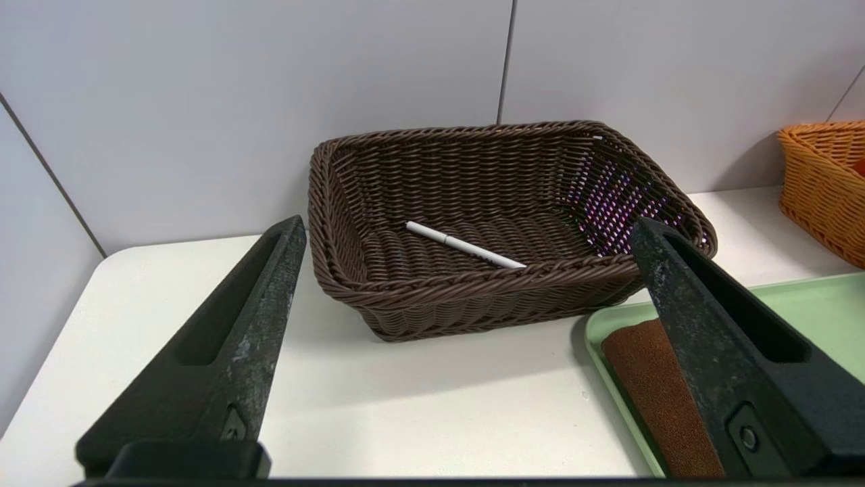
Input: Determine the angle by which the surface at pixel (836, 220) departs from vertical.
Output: 18°
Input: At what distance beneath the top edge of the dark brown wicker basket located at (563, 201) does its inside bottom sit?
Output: 95 millimeters
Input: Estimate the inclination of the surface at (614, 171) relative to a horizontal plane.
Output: 80°
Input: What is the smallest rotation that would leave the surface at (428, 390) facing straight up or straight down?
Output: 0°
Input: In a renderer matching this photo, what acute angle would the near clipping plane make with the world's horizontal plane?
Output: 49°
